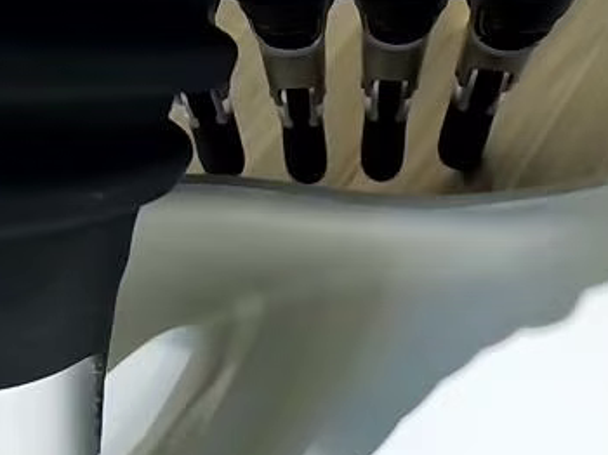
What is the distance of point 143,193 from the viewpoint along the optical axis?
0.209ft

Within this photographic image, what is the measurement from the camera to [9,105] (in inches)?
2.08

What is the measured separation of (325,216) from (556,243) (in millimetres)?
57

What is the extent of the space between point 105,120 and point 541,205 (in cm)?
10.4

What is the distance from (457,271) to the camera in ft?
0.434

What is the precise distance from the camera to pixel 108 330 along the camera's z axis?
2.96 inches

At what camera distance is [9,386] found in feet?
0.222

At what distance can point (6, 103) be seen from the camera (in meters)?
0.052

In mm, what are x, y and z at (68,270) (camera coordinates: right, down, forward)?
(-27, 5, 65)

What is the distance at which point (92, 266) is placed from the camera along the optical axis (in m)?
0.067

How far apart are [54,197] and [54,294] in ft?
0.047

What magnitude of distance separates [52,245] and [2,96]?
0.017 meters

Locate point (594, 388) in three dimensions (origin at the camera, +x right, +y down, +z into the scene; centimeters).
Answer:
(6.3, 3.5, 11.1)

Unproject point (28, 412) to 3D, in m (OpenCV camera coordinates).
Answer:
(-0.034, 0.023, 0.070)

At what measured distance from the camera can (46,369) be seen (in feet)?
0.226

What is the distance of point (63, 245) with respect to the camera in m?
0.063
